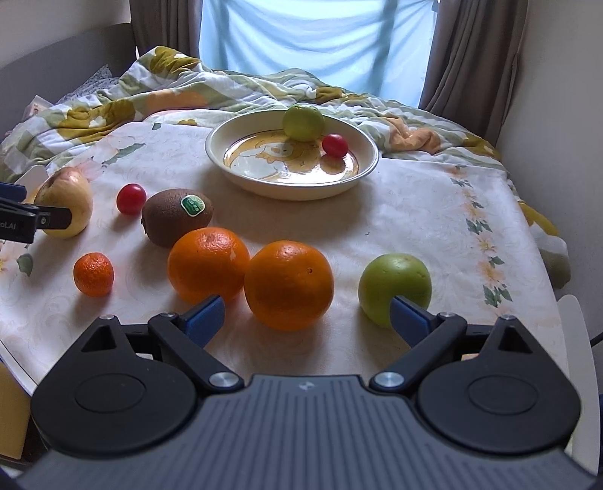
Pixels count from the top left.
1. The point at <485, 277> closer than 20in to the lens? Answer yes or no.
yes
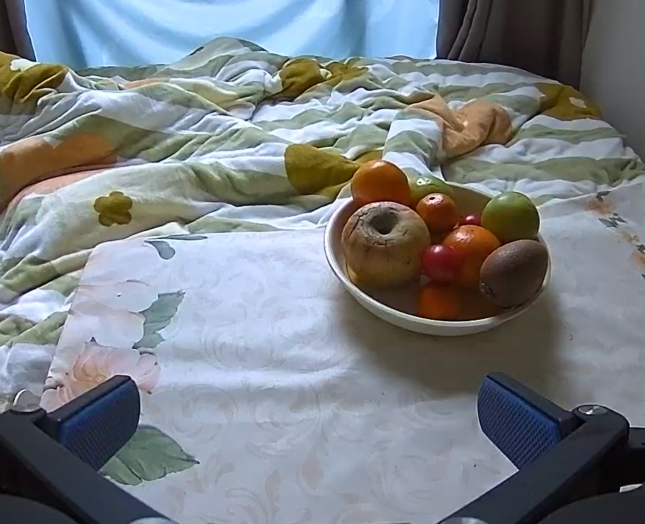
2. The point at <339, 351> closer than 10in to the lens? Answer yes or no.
no
